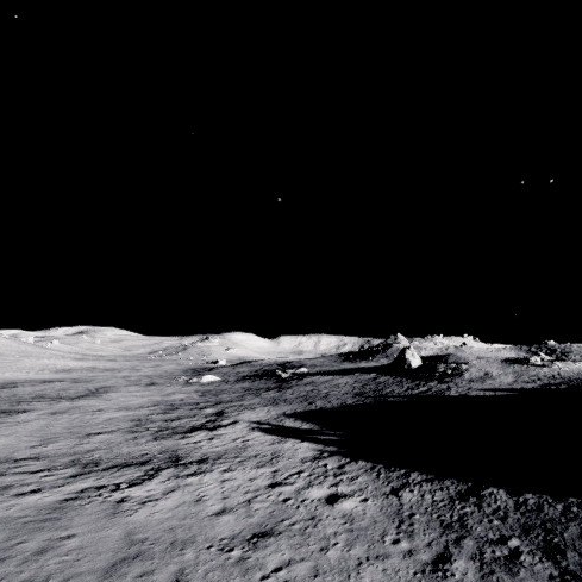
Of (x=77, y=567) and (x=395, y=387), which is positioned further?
(x=395, y=387)

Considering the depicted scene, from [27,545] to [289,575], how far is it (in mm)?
8623

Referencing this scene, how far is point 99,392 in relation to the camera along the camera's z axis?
160ft

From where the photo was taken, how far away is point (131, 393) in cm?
4908

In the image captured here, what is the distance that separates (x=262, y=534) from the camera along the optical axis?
1284 centimetres

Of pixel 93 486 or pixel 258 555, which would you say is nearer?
pixel 258 555

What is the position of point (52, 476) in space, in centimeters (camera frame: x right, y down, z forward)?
(-1181, 933, 1752)

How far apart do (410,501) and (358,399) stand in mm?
24654

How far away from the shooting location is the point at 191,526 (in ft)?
43.4

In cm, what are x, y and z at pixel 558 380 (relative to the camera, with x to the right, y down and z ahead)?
(2947, 1031, 4265)

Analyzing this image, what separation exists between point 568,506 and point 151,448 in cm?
2179

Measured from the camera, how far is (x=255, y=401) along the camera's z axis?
43153mm

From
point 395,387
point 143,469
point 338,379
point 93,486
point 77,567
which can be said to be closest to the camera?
point 77,567

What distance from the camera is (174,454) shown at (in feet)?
73.2

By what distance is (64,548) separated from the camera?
11315 millimetres

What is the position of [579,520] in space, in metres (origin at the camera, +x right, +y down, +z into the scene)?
(10.51, 8.52, 13.65)

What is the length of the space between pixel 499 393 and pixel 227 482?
1193 inches

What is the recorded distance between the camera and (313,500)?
52.5ft

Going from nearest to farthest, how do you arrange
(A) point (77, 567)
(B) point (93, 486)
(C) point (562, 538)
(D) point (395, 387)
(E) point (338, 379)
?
(A) point (77, 567) < (C) point (562, 538) < (B) point (93, 486) < (D) point (395, 387) < (E) point (338, 379)

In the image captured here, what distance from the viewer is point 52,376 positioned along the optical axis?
66.1 metres

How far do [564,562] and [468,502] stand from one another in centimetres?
438

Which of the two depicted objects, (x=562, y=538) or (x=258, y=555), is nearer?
(x=258, y=555)

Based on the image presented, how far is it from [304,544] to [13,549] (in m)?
9.45
